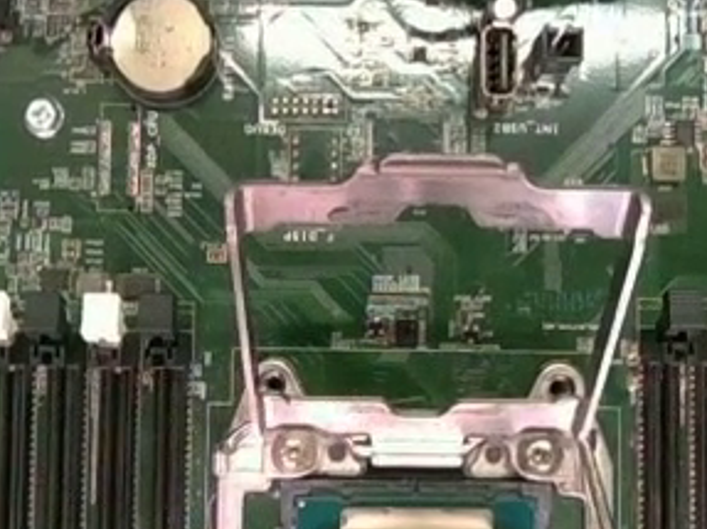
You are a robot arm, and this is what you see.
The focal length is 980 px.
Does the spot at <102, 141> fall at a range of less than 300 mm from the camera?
yes
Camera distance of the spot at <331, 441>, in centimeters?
18.4 cm
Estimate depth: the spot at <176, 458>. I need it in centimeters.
18.6 cm
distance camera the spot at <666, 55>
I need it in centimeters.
19.6 cm
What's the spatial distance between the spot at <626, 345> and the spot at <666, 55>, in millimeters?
59 mm
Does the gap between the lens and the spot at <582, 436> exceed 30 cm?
no
